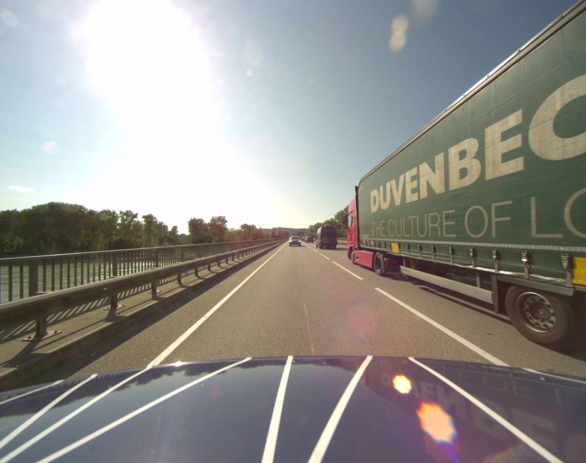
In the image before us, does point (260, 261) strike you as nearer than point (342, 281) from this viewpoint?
No

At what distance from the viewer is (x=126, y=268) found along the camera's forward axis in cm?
647

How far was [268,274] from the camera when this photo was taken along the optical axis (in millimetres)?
10372

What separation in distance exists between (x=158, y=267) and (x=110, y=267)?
7.09 ft

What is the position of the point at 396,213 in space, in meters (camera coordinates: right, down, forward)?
(3.04, -0.52, 6.88)

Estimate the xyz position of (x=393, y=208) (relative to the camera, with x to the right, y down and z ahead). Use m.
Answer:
(3.09, -0.68, 7.25)

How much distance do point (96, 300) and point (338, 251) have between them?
22430mm

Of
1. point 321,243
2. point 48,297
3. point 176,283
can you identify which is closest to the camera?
point 48,297

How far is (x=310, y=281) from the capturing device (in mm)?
8625

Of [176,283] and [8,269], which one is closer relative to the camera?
[8,269]

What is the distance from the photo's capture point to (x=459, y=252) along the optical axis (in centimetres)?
442

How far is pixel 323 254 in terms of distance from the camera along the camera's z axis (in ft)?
67.6

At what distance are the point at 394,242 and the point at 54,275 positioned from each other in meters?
8.28

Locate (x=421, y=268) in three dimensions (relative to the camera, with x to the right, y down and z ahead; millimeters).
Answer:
(3500, 998, 6350)

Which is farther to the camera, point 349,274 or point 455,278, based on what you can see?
point 349,274

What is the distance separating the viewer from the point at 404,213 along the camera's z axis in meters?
6.41

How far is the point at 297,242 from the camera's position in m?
40.2

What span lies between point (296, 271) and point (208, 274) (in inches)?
156

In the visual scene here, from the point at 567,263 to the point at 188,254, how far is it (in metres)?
11.0

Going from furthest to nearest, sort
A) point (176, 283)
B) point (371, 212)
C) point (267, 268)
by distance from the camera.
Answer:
point (267, 268) > point (371, 212) > point (176, 283)

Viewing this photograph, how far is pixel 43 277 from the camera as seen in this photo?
4209 mm

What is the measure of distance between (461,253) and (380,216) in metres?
4.01

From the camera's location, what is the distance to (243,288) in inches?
307
